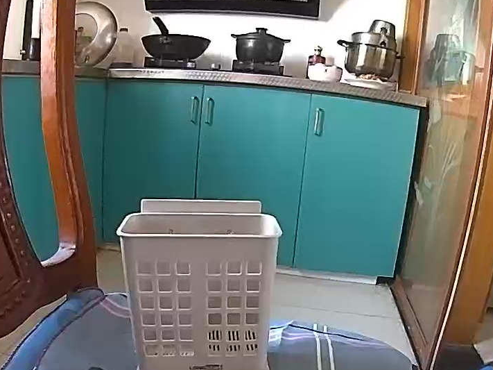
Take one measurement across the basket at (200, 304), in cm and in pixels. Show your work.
Physical size ~ 12.9 cm
Opposite edges: (128, 290), (271, 292)
Size in pixels = sqrt((271 - 128)**2 + (292 - 290)**2) = 143 px
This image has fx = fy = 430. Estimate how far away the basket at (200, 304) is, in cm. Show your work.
Depth = focal length * physical size / size in pixels = 430 * 12.9 / 143 = 38.8 cm
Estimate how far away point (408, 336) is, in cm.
139.9
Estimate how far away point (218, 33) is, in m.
1.88
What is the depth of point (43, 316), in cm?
40.3
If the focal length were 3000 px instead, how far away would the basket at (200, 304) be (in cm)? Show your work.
Depth = focal length * physical size / size in pixels = 3000 * 12.9 / 143 = 270.6 cm
